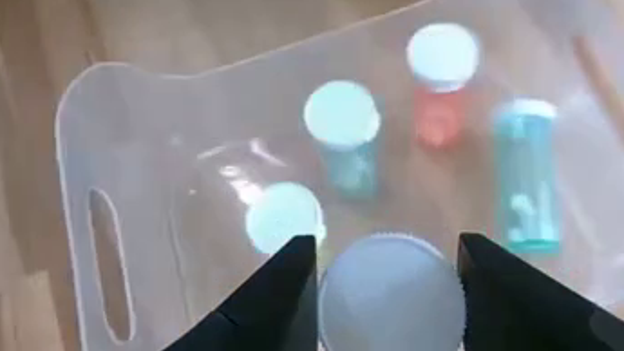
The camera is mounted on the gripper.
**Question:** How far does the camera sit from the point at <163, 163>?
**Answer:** Maybe 28.5 cm.

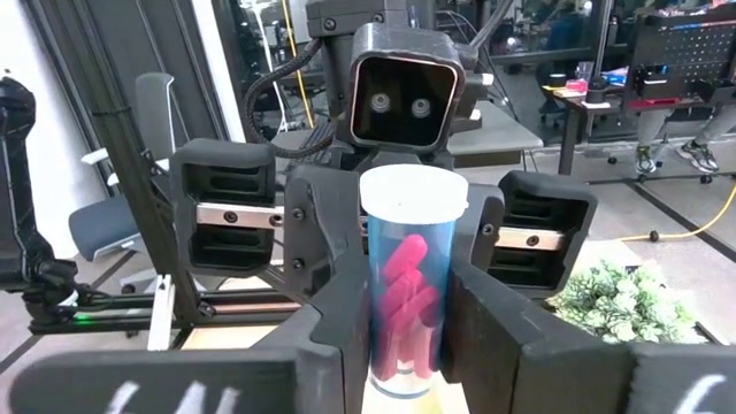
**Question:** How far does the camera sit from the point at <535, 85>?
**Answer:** Maybe 322.3 cm.

